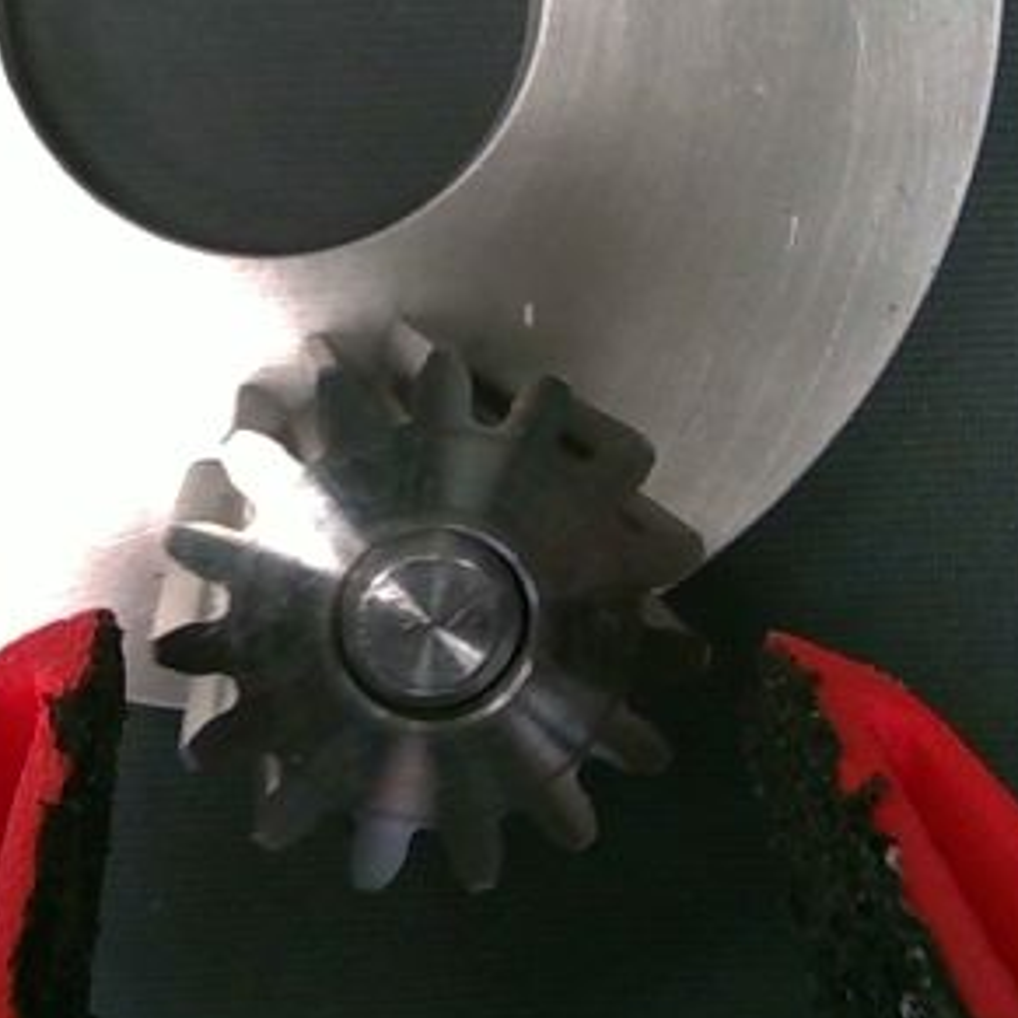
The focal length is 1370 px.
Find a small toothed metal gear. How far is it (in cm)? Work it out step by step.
Pixel: (421, 571)
Endpoints: (170, 537), (625, 689)
Apparent size = sqrt((625 - 170)**2 + (689 - 537)**2) = 480 px
True size ~ 3.3 cm
Distance from the camera = focal length * true size / apparent size = 1370 * 3.3 / 480 = 9.4 cm
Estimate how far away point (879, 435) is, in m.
0.134
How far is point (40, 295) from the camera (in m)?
0.122
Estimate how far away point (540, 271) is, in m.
0.123
